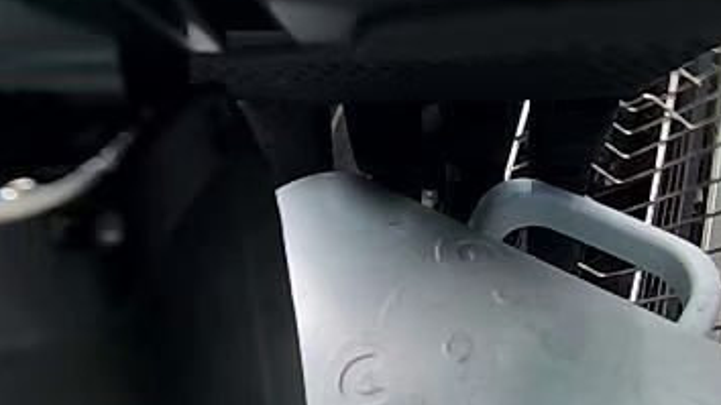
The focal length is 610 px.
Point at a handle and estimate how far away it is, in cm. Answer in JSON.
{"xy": [524, 202], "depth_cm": 12.5}
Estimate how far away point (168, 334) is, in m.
0.05
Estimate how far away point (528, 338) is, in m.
0.09
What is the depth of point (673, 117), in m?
0.38
